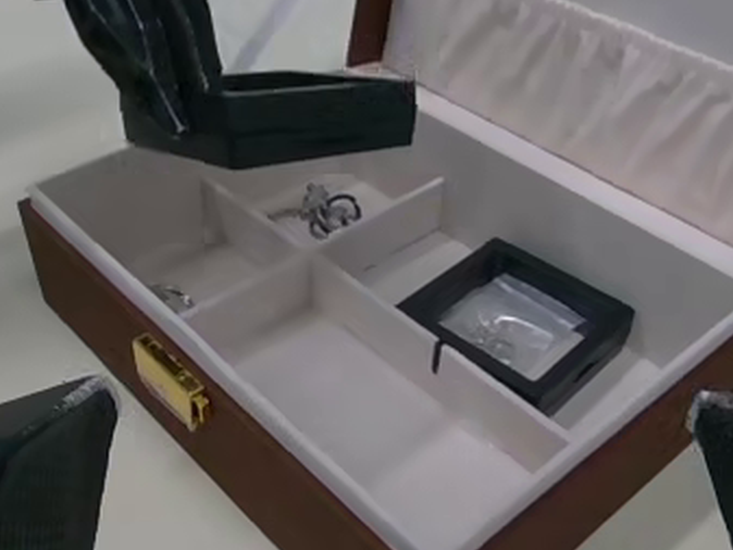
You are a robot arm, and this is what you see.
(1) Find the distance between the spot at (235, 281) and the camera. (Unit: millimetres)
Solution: 363 millimetres or so.
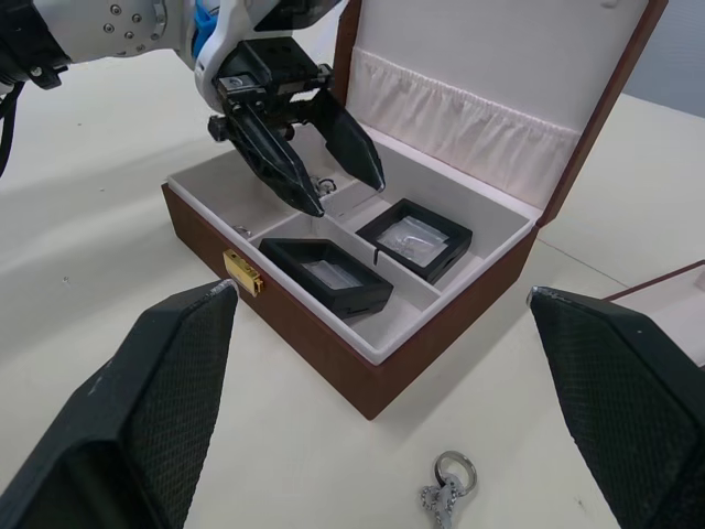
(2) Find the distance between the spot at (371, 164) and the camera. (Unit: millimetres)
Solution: 286 millimetres or so.
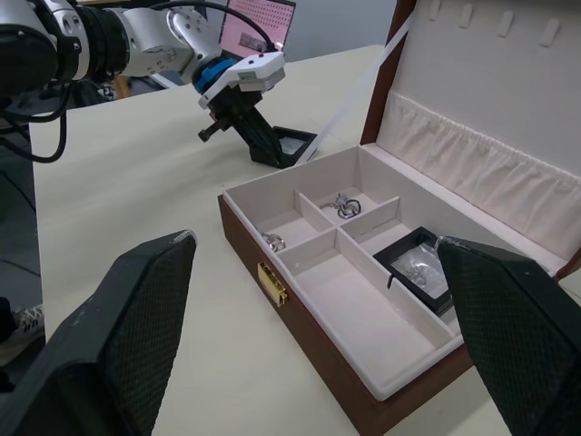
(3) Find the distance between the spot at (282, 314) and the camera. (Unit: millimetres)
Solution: 278 millimetres or so.
